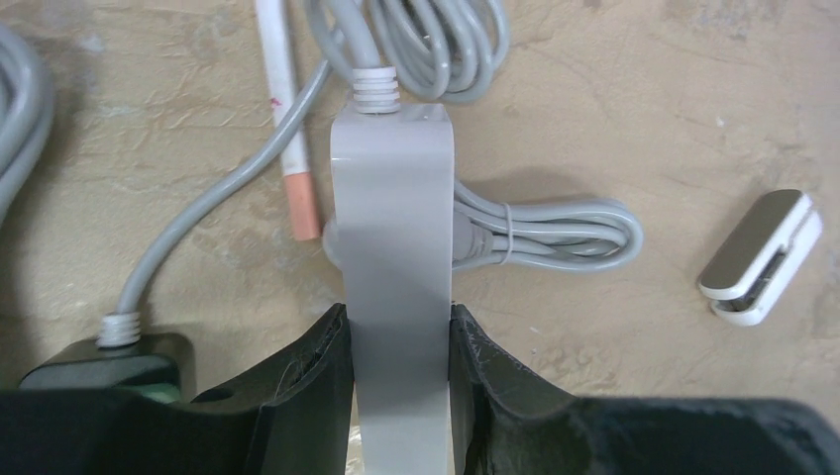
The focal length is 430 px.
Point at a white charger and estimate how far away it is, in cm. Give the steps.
Location: (760, 258)
Endpoints: (717, 315), (808, 195)
Size in the image = √((808 − 717)² + (315 − 195)²) = 151 px
Actual size ≈ 10.4 cm
Distance from the camera = focal length × actual size ÷ size in the image = 430 × 10.4 ÷ 151 = 29.6 cm
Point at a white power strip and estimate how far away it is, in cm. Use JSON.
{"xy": [393, 228], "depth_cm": 10.4}
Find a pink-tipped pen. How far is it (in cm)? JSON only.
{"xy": [296, 160], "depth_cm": 19.6}
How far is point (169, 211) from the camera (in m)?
0.18
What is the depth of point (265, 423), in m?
0.06
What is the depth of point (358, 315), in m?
0.12
